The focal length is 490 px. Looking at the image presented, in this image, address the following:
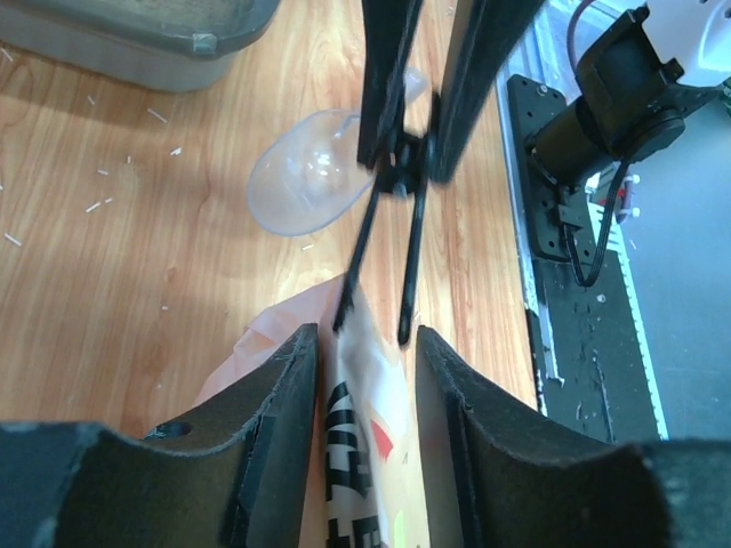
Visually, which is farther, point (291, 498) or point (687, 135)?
point (687, 135)

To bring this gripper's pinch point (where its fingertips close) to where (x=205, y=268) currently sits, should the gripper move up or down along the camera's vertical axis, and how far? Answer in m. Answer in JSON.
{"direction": "up", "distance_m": 0.022}

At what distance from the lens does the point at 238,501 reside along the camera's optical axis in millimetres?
64

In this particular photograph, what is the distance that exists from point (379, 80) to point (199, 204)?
21.7cm

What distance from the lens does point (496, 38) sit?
4.18 inches

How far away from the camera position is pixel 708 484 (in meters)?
0.032

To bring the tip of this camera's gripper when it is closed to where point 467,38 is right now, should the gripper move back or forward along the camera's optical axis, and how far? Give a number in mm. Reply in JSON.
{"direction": "back", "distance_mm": 42}

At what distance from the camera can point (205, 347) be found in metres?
0.277

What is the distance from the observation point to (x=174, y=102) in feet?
1.072

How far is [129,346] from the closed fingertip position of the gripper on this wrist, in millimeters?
169

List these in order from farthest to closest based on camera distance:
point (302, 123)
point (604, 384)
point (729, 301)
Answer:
1. point (729, 301)
2. point (604, 384)
3. point (302, 123)

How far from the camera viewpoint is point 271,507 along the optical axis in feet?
0.270

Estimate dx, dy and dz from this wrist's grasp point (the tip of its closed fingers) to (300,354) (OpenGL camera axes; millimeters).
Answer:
(-16, -1, 28)

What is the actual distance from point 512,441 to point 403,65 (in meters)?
0.085

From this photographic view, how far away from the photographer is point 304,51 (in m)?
0.394

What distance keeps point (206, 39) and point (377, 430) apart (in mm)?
239

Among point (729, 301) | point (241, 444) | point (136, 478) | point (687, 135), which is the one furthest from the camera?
point (687, 135)

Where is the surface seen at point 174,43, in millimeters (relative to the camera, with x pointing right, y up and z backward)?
(-102, 123, -264)

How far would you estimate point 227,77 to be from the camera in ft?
1.158

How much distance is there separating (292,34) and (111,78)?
0.484 ft

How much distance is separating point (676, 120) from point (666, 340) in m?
0.200

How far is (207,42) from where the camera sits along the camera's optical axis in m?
0.272

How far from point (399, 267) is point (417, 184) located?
0.217m

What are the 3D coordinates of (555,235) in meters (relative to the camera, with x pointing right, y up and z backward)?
(0.164, 0.033, -0.424)

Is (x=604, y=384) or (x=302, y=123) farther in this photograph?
(x=604, y=384)

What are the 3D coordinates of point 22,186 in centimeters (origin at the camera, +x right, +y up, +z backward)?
(-18.7, 4.8, -26.8)

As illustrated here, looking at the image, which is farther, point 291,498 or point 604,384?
point 604,384
